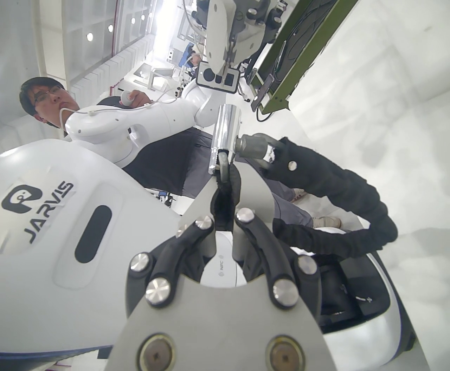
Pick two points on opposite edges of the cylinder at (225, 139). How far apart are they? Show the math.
Actual span ≈ 1.7 cm
Endpoints: (212, 137), (235, 142)
Apparent span = √((235 − 212)² + (142 − 137)²) = 24 px
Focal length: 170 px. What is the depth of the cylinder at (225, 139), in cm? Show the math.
Distance from the camera = focal length × actual span / apparent span = 170 × 1.7 / 24 = 12.0 cm
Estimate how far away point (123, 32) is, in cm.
483.0
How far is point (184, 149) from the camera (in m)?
0.82
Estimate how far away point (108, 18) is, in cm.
415.5
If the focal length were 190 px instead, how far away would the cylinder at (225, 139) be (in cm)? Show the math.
Distance from the camera = focal length × actual span / apparent span = 190 × 1.7 / 24 = 13.5 cm
